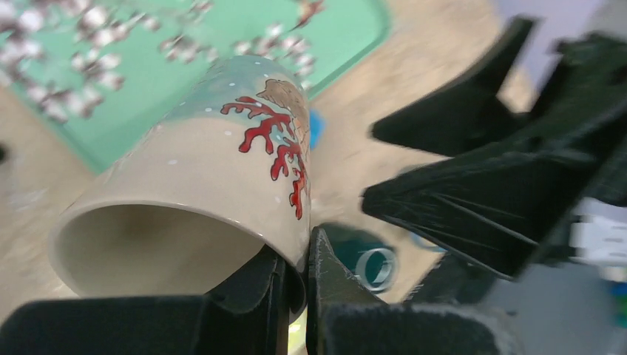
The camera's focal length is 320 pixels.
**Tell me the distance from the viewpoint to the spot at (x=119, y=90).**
Roughly 34.1 cm.

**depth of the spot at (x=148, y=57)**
Roughly 35.2 cm.

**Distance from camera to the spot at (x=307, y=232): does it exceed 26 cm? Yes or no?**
No.

